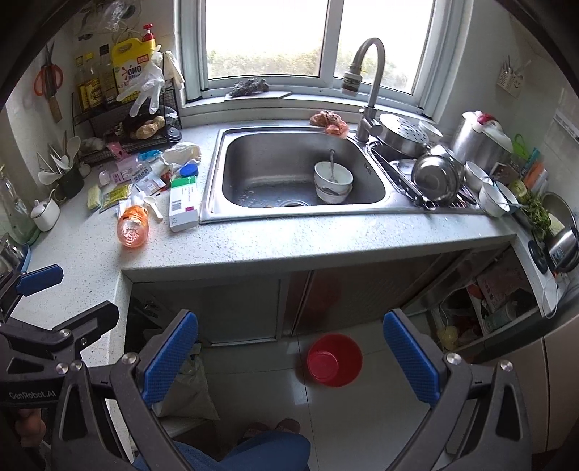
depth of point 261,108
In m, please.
0.647 m
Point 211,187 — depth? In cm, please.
43.7 cm
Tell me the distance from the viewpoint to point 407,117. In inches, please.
28.2 in
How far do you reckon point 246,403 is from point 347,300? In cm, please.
66.7 cm
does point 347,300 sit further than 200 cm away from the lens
nope
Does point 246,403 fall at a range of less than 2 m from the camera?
yep
